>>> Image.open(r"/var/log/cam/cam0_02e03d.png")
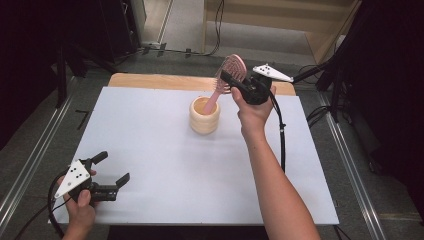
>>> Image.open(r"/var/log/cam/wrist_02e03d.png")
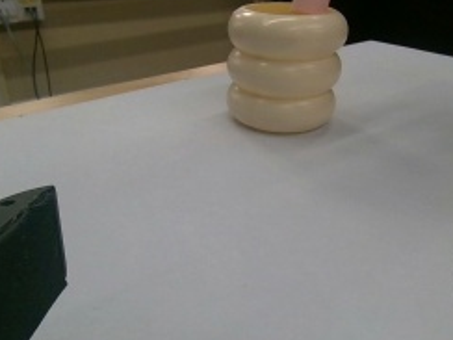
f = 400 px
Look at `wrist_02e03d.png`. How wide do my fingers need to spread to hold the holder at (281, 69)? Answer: around 99 mm
